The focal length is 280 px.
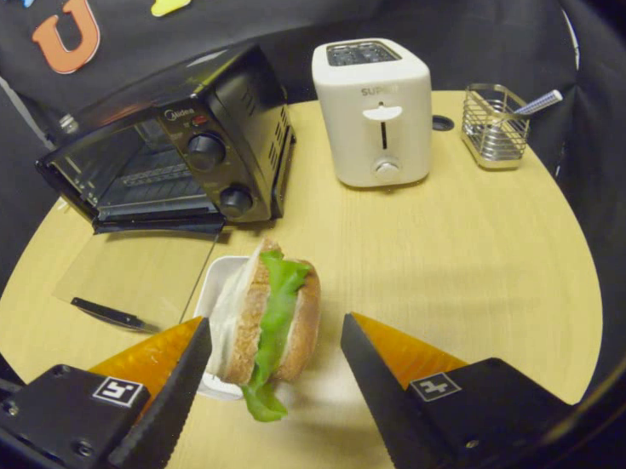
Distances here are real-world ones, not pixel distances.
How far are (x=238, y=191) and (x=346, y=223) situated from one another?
0.128m

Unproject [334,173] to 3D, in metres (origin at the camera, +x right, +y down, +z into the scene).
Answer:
(0.031, -0.096, 0.375)

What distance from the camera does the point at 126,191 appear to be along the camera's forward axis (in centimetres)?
36.4

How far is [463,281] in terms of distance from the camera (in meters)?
0.242

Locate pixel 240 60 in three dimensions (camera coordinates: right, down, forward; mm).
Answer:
(-75, -229, 250)

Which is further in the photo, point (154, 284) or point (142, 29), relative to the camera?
point (142, 29)

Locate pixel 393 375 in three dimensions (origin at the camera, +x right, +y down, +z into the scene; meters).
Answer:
(0.033, 0.060, 0.088)

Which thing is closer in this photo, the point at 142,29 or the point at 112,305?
the point at 112,305

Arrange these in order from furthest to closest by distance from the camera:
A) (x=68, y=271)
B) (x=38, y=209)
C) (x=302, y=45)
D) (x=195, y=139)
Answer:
(x=38, y=209) > (x=302, y=45) > (x=68, y=271) > (x=195, y=139)

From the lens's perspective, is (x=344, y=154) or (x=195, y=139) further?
(x=344, y=154)

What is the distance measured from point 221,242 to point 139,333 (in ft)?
0.565

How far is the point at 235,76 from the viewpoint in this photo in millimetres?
238

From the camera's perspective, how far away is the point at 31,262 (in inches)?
16.68

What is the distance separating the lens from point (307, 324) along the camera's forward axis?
13.7 centimetres

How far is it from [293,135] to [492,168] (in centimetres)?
32.0

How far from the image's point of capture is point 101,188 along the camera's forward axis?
1.162ft

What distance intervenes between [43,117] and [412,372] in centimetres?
123.0

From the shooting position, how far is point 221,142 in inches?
8.76

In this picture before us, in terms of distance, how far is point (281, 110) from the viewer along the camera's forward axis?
14.83 inches

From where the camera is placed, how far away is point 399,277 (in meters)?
0.262

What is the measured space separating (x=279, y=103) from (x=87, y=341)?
0.504 m

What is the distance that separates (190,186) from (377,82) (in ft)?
0.927

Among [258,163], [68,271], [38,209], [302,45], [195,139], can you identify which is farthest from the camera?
[38,209]
